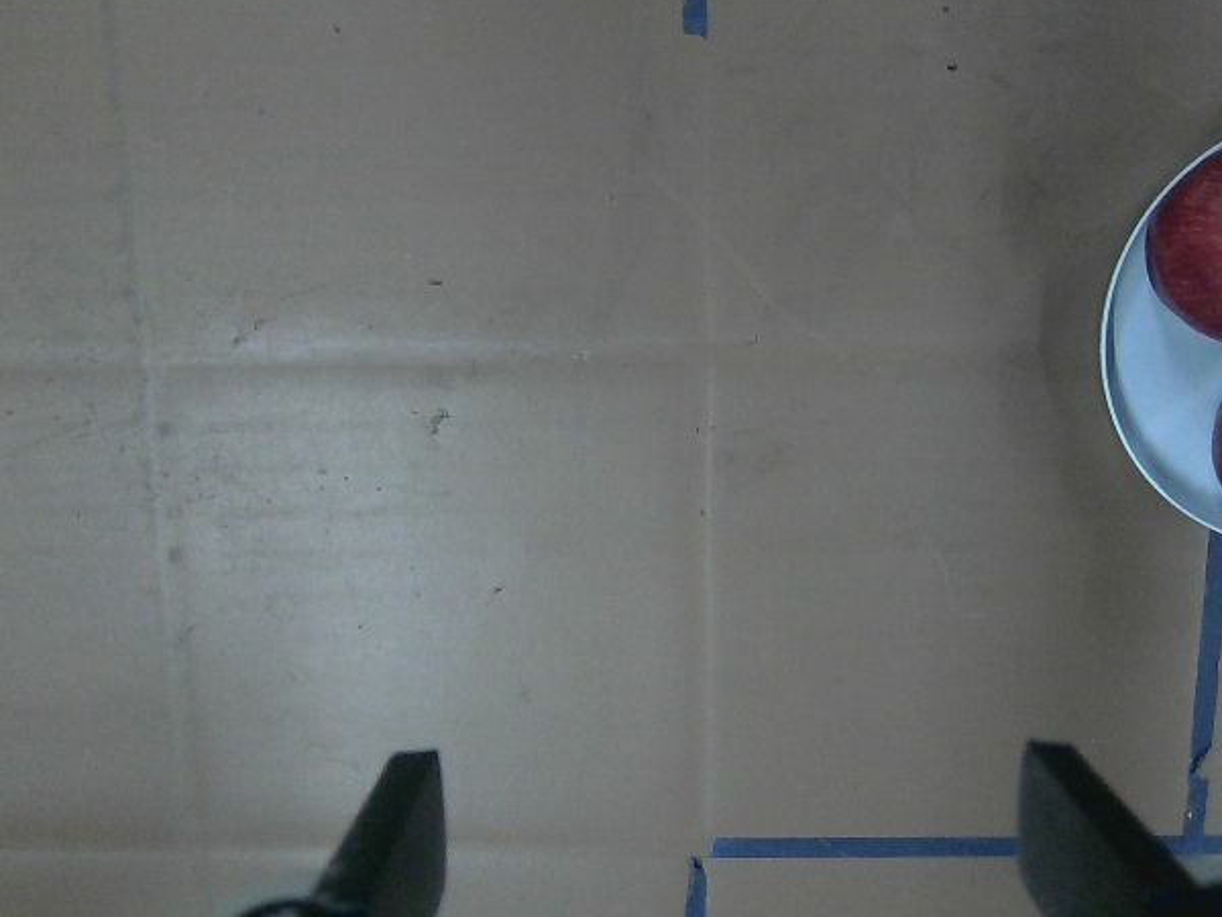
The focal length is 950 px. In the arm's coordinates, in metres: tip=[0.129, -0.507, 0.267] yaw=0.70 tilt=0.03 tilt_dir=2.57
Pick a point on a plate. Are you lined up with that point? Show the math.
Plate: at (1141, 410)
Spot straight below the gripper: (692, 511)
Offset right in the picture: about 0.195 m
Offset up in the picture: about 0.041 m
Picture right, in the arm's axes = (cos(yaw), sin(yaw)) = (cos(0.70), sin(0.70)) = (0.765, 0.644)
Picture up, in the arm's axes = (-sin(yaw), cos(yaw)) = (-0.644, 0.765)
Move = offset right * picture right + offset up * picture up = 0.195 * (0.765, 0.644) + 0.041 * (-0.644, 0.765) = (0.123, 0.157) m
Target = tip + move = (0.129, -0.507) + (0.123, 0.157) = (0.252, -0.350) m
Length of the move = sqrt(0.123^2 + 0.157^2) = 0.199 m
Lined up (within 0.02 m)? 0.199 >= 0.02, so no
